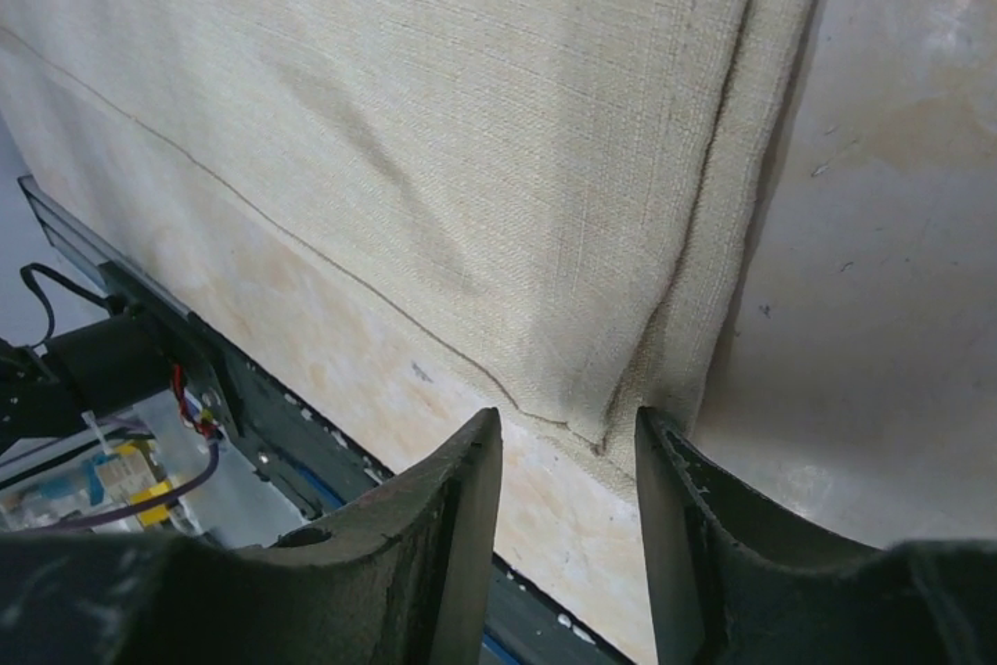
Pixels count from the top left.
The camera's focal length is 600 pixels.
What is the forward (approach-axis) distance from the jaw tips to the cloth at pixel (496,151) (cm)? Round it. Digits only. 5
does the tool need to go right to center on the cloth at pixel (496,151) no
